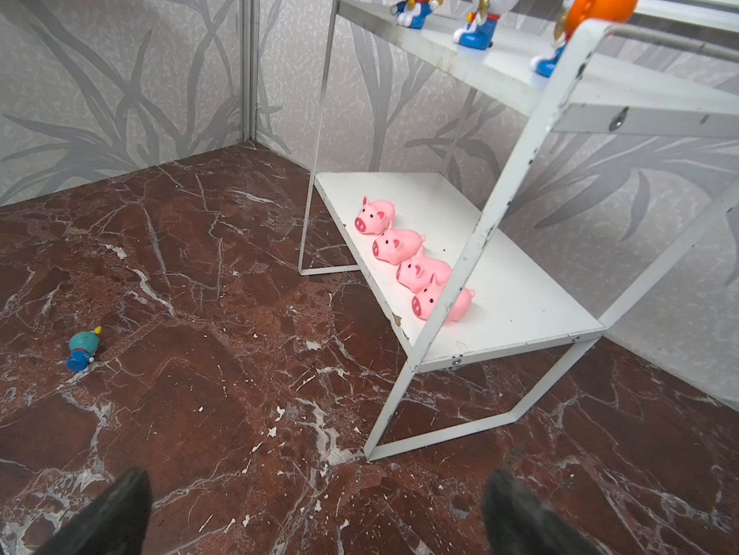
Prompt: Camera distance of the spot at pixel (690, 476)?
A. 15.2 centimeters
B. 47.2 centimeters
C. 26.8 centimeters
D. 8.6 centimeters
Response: B

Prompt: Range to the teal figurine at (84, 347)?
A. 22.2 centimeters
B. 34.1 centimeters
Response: B

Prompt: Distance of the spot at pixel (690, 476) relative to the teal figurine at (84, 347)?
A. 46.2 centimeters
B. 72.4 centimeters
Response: B

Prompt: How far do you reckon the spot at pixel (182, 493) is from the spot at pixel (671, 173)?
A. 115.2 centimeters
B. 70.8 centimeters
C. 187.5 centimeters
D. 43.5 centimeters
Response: B

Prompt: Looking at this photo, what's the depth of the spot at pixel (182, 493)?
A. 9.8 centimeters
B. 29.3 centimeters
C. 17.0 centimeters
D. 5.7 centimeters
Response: B

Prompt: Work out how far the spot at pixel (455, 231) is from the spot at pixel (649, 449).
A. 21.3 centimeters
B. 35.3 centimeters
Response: B

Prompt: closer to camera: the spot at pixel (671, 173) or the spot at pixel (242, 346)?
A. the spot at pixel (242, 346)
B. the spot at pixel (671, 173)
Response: A

